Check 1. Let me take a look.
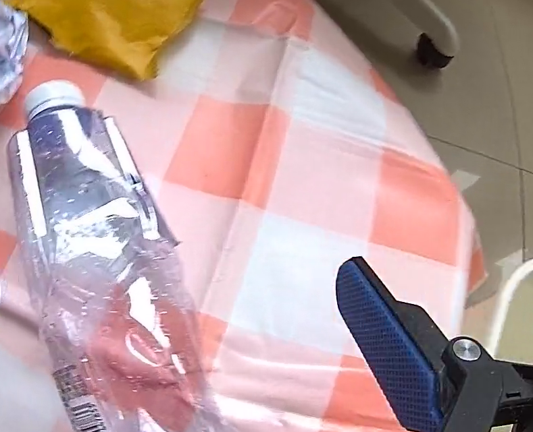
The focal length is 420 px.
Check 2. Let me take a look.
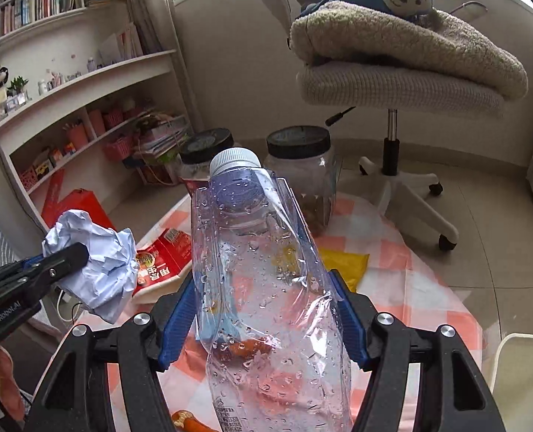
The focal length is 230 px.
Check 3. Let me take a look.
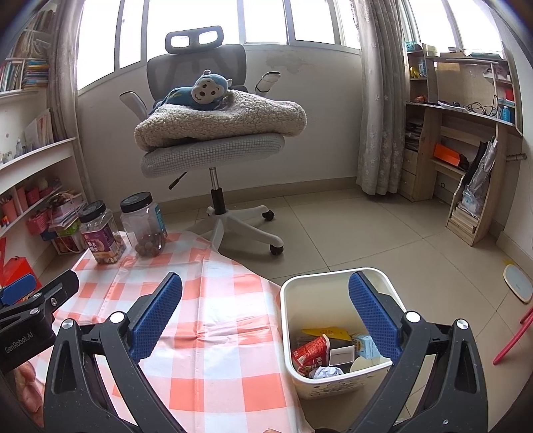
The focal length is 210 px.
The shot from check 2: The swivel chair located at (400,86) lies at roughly 0.27 meters from the camera.
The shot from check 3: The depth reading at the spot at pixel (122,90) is 0.90 meters.
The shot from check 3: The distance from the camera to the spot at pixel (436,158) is 1.05 meters.
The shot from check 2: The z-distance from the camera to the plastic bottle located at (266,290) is 0.09 meters.
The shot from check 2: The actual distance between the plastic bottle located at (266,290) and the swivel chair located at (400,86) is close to 0.36 meters.
